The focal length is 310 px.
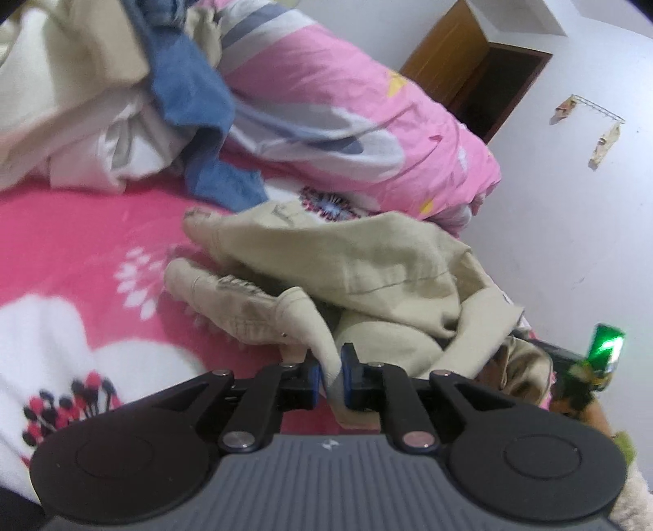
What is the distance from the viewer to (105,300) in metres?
0.183

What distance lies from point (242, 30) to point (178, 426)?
21.83 inches

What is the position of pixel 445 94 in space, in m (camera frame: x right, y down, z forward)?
(1.150, -1.846, 2.466)

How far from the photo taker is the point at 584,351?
1.151 m

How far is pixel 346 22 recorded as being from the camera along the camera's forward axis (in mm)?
1867

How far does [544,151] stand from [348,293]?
2.264m

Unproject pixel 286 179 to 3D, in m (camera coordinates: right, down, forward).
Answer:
(-0.083, -0.184, 0.541)

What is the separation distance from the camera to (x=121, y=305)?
190 mm

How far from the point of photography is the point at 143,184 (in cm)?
31.0

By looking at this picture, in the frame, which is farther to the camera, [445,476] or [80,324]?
[80,324]

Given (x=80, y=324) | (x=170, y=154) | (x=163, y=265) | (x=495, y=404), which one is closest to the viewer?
(x=495, y=404)

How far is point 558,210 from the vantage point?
1464mm

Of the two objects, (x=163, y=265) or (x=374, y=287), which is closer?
(x=374, y=287)

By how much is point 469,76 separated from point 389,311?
330.0 cm

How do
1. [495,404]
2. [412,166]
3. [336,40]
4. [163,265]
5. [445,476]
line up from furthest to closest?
1. [412,166]
2. [336,40]
3. [163,265]
4. [495,404]
5. [445,476]

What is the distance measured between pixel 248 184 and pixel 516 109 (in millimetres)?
2500

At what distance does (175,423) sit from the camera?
63 millimetres

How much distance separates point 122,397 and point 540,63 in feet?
10.081

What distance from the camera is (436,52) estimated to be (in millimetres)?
2082

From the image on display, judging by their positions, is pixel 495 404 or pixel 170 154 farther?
pixel 170 154

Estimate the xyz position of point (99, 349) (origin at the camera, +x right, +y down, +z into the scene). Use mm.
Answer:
(-156, 48, 156)

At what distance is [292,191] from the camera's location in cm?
53.0

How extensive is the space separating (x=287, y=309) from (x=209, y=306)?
66 millimetres
